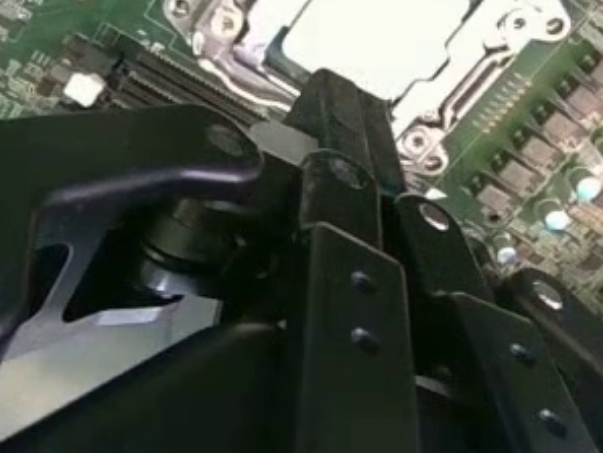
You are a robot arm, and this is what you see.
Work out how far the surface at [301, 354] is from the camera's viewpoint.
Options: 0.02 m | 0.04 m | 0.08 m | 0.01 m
0.08 m
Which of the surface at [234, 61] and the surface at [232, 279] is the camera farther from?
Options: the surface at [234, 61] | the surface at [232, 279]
the surface at [234, 61]
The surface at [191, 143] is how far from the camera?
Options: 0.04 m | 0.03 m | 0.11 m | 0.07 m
0.11 m
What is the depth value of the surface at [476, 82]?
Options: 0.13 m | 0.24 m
0.24 m
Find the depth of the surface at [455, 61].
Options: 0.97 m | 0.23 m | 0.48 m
0.23 m
